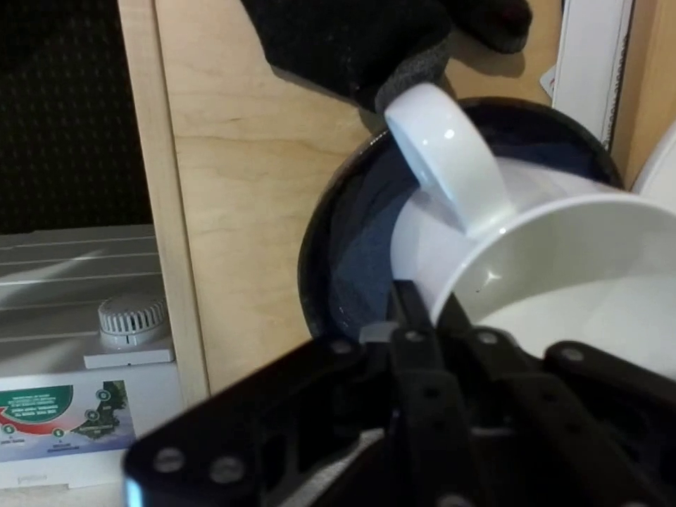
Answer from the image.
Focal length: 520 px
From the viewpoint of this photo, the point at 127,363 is 0.468 m away.
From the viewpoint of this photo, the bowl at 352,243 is 0.317 m away.
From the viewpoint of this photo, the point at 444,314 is 0.149 m away.
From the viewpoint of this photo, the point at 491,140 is 0.300 m away.
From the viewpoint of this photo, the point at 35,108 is 0.959 m away.
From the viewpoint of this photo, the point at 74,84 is 0.952 m away.
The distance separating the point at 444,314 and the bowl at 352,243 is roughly 0.172 m.
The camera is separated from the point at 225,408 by 0.097 m.
